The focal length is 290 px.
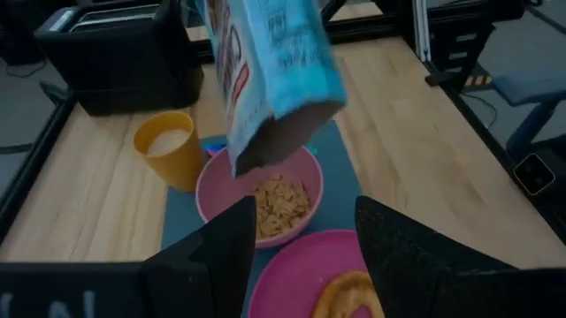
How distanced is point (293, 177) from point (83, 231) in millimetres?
309

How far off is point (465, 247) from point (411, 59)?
628 millimetres

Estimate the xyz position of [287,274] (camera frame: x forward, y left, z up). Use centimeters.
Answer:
(33.1, -0.3, -13.0)

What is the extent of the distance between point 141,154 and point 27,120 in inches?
88.91

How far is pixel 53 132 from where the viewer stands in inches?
20.89

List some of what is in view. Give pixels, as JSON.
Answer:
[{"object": "bowl", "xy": [258, 196]}]

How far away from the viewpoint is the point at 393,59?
1.987 ft

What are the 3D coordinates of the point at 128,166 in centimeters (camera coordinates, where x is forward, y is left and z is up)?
(47.5, 26.0, -0.8)

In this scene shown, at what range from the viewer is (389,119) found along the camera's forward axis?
0.496 m

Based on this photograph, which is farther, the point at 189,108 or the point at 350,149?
the point at 189,108

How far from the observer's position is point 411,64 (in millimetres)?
591

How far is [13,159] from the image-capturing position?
1705 mm

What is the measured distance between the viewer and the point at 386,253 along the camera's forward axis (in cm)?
8.2

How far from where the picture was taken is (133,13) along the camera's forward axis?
1.572ft

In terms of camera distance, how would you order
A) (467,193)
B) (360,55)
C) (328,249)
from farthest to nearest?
(360,55) → (467,193) → (328,249)

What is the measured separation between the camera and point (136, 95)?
0.530 metres

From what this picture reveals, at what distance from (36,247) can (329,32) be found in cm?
66.8

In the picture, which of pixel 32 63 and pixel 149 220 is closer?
pixel 149 220
